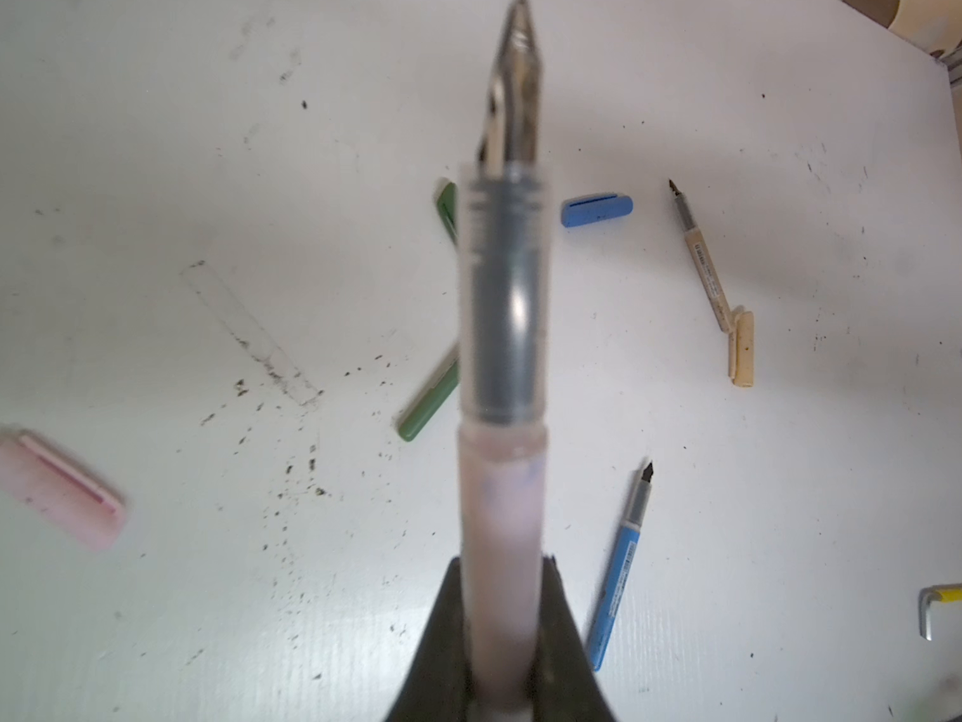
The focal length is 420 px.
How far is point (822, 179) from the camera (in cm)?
42.7
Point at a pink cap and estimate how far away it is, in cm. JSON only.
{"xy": [22, 466], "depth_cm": 17.5}
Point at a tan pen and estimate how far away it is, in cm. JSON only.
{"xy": [694, 239], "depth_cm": 33.5}
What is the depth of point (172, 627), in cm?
18.8
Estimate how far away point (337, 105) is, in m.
0.247
